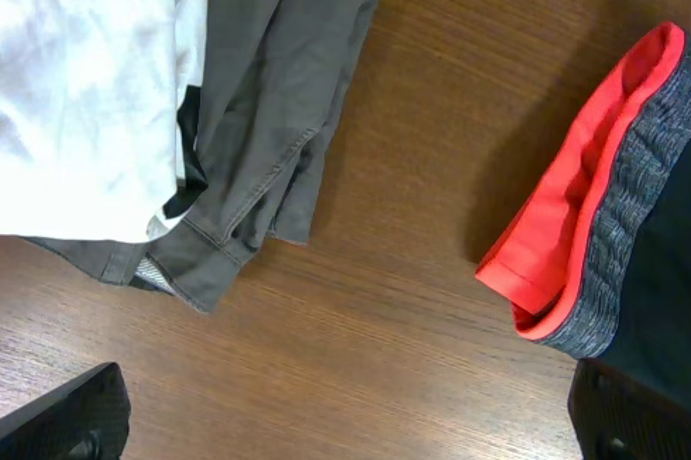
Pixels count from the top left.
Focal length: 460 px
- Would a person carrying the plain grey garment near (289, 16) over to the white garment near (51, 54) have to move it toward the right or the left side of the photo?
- Left.
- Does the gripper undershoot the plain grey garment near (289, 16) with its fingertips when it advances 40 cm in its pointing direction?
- No.
